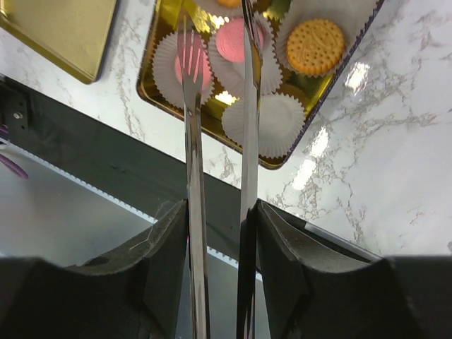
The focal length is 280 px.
Which lateral direction increases the gripper's distance from the orange cookie @ column 316, row 44?
Answer:
left
Which way, left or right, should the orange cookie @ column 316, row 44 be dragged across the image to reach the pink cookie @ column 229, row 34?
Answer:
left
